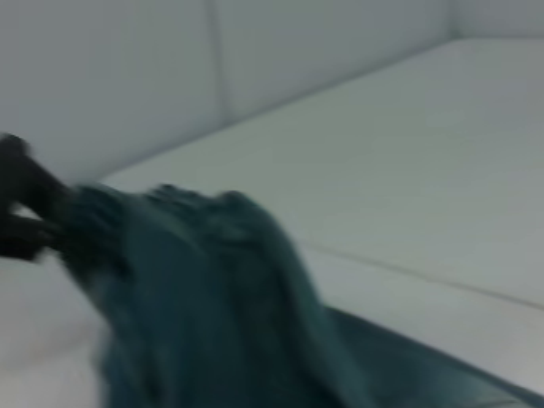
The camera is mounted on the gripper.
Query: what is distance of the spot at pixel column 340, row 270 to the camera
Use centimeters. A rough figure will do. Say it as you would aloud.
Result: Sixty-seven centimetres.
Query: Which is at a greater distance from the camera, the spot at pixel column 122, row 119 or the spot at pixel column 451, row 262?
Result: The spot at pixel column 122, row 119.
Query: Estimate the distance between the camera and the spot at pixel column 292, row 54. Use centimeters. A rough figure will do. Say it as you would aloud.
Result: One hundred twelve centimetres.
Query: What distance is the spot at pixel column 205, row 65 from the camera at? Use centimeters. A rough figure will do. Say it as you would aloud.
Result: One hundred five centimetres.
